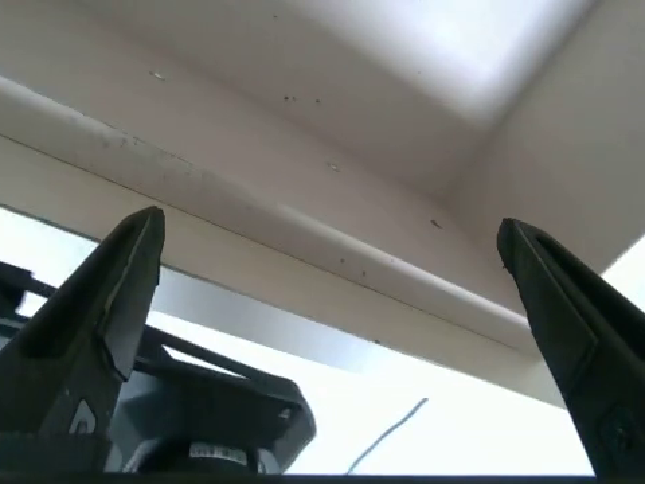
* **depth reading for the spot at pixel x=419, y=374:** 171 mm.
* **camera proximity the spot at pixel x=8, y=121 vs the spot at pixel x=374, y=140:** The spot at pixel x=8, y=121.
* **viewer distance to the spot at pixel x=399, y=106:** 293 mm.
